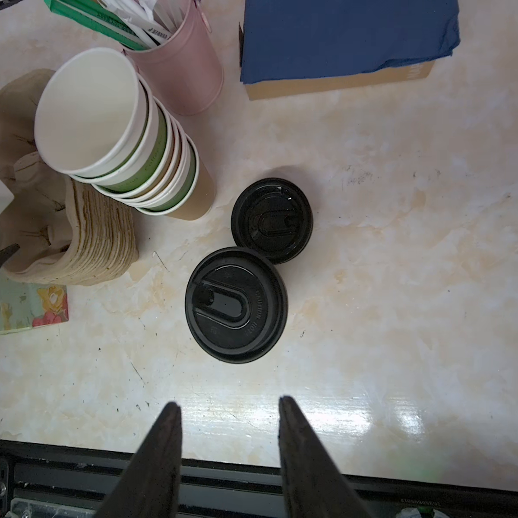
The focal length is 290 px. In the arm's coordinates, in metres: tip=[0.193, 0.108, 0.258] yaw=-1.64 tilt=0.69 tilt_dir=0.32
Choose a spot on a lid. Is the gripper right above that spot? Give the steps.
Lid: at (235, 294)
Going straight down, the gripper lands at: (299, 334)
Gap right in the image ≈ -0.039 m
Gap up in the image ≈ 0.040 m
Image right, in the arm's axes = (cos(yaw), sin(yaw)) = (cos(-1.64), sin(-1.64)) = (-0.069, -0.998)
Image up, in the arm's axes = (-sin(yaw), cos(yaw)) = (0.998, -0.069)
Move = gap right × image right + gap up × image up = -0.039 × (-0.069, -0.998) + 0.040 × (0.998, -0.069) = (0.043, 0.036) m
New position = tip + move = (0.193, 0.108) + (0.043, 0.036) = (0.236, 0.144) m
Length of the move = √(0.043² + 0.036²) = 0.056 m
Lined up (within 0.02 m)? 0.056 ≥ 0.02, so no
